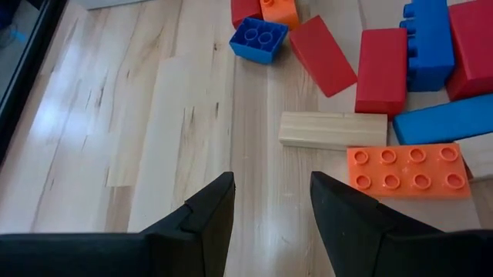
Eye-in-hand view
| the orange brick real width (cm) | 3.2 |
| camera depth of the tan bar (cm) | 18.1 |
